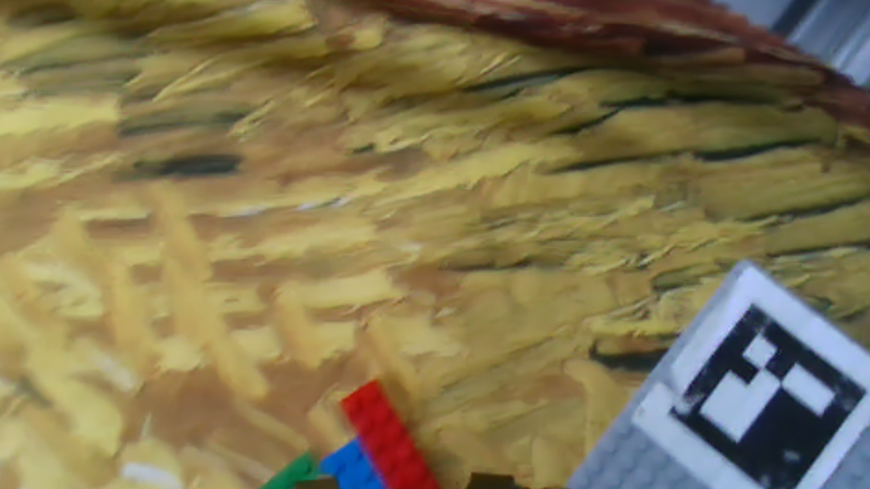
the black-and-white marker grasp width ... 0.068 metres.
